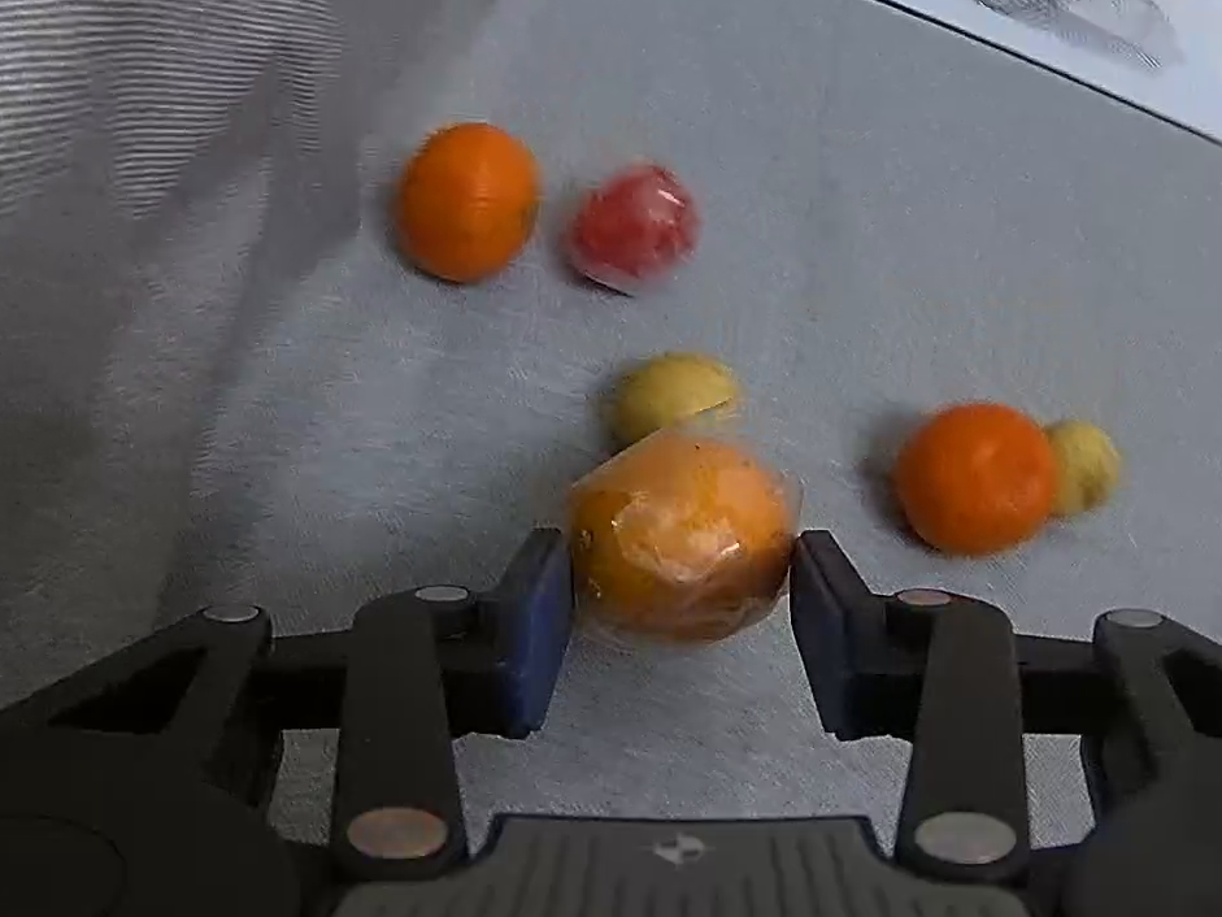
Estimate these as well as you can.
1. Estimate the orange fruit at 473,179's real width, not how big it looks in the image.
3 cm
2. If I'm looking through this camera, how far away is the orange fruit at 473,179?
22 cm
